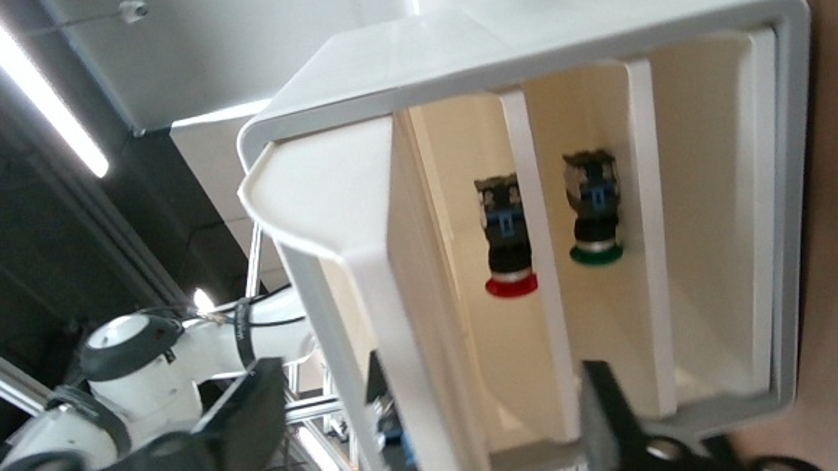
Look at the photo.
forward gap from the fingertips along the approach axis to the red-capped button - 8.3 in
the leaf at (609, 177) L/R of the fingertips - not in this picture
